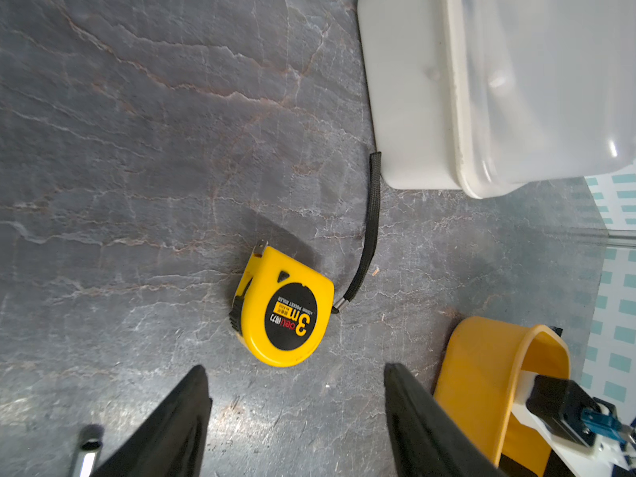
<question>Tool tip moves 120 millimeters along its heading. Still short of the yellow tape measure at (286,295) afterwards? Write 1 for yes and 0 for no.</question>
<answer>0</answer>
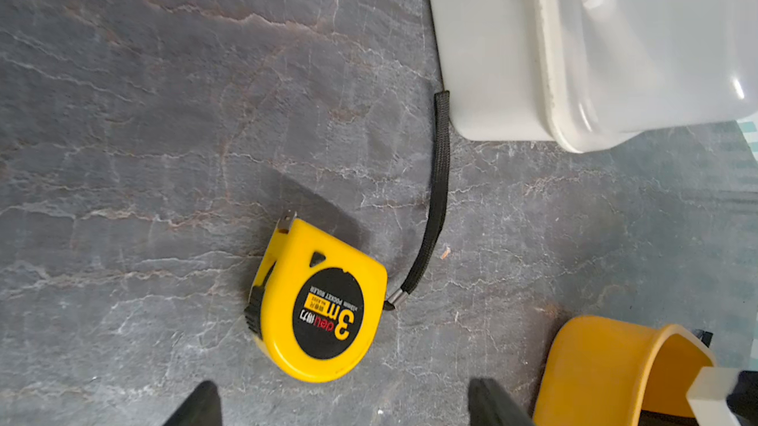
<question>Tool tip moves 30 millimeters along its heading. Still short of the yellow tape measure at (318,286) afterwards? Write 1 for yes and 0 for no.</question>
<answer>1</answer>
